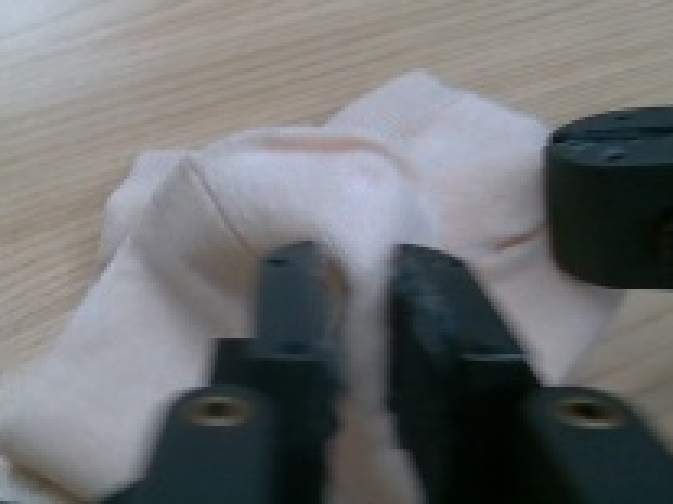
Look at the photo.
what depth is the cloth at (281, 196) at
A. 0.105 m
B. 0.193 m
A.
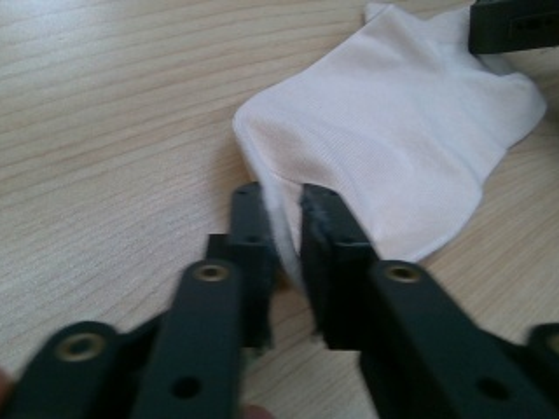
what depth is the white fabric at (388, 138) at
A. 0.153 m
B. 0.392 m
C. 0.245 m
A.
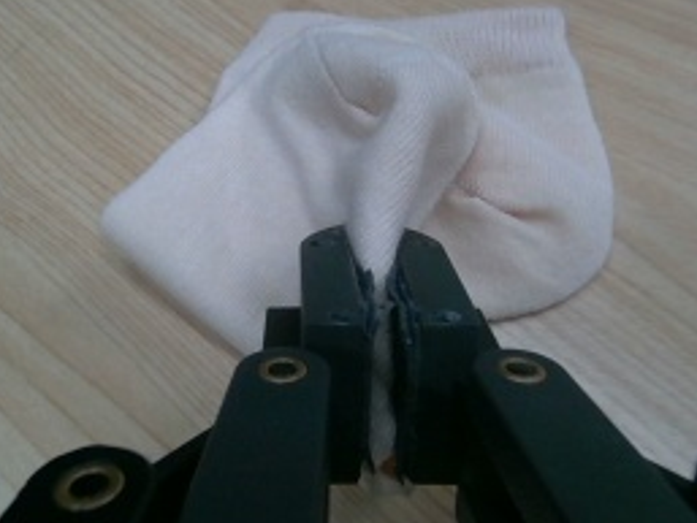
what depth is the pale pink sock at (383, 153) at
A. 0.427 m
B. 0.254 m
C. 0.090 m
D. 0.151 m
C.
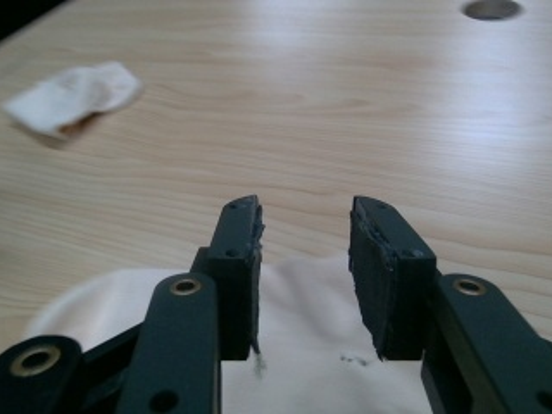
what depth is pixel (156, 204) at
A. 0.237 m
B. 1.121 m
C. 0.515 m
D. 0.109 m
A.
